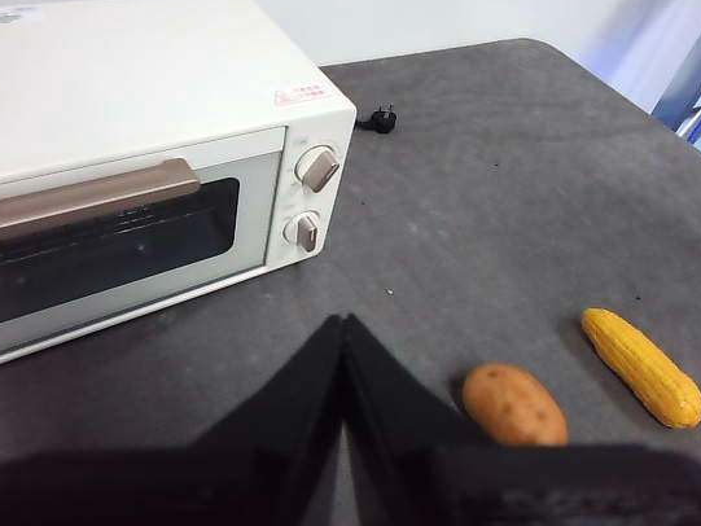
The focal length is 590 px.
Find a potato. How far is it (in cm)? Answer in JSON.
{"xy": [505, 399], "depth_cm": 47.4}
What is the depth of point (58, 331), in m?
0.466
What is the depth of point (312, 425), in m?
0.087
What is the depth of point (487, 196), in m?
0.751
